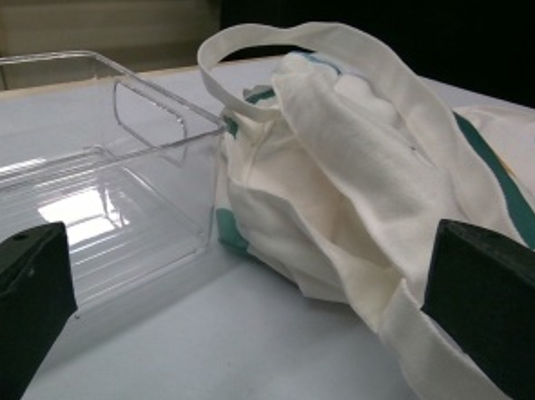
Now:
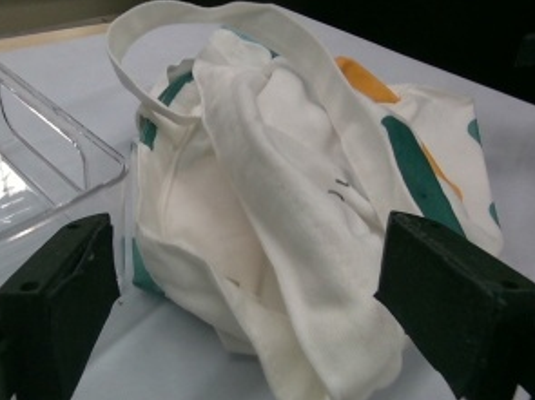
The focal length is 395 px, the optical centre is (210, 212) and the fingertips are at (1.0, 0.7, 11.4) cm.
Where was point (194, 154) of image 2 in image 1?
[270, 150]
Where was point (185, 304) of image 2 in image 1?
[268, 249]
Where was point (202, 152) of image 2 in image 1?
[277, 149]
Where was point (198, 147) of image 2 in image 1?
[274, 145]
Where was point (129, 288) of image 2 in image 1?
[213, 249]
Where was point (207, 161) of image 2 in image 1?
[282, 153]
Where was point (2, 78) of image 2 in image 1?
[120, 78]
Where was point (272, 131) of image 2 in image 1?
[346, 99]
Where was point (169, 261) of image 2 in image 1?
[256, 206]
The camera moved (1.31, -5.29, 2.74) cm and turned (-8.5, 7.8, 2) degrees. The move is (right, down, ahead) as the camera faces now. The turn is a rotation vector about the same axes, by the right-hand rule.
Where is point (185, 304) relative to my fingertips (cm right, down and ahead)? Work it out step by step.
Same point in image 1: (268, 249)
Lens distortion: small
Without the rotation = (268, 249) rotated by (8.5, -7.8, -2) degrees = (214, 189)
Shift in y = 189 - 304 = -115 px
Pixels from centre = 189 - 212 = -23 px
Depth = (focal length * move down - pixels from centre * move ahead) / shift = (395 * (-5.29) - (-23) * 2.74) / (-115) = (-2089.55 - (-63.02)) / (-115) = -2026.53 / (-115) = 17.6 cm
Right of the camera = (x - centre x) * depth / focal length = (185 - 210) * 17.6 / 395 = -1.1 cm
Down from the camera = (y - centre y) * depth / focal length = (304 - 212) * 17.6 / 395 = 4.1 cm
Offset = (right, down, depth) - fingertips = (-1.1, 4.1, 17.6) - (1.0, 0.7, 11.4) = (-2.1, 3.4, 6.2) cm
Between the fingers? no
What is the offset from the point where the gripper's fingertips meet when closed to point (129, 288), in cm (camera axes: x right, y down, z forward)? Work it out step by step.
Same point in image 1: (213, 249)
Lens distortion: small
Without the rotation = (213, 249) rotated by (8.5, -7.8, -2) degrees = (159, 191)
Shift in y = 191 - 288 = -97 px
Pixels from centre = 191 - 212 = -21 px
Depth = (focal length * move down - pixels from centre * move ahead) / shift = (395 * (-5.29) - (-21) * 2.74) / (-97) = (-2089.55 - (-57.54)) / (-97) = -2032.01 / (-97) = 20.9 cm
Right of the camera = (x - centre x) * depth / focal length = (129 - 210) * 20.9 / 395 = -4.3 cm
Down from the camera = (y - centre y) * depth / focal length = (288 - 212) * 20.9 / 395 = 4.0 cm
Offset = (right, down, depth) - fingertips = (-4.3, 4.0, 20.9) - (1.0, 0.7, 11.4) = (-5.3, 3.3, 9.5) cm
Between the fingers? no
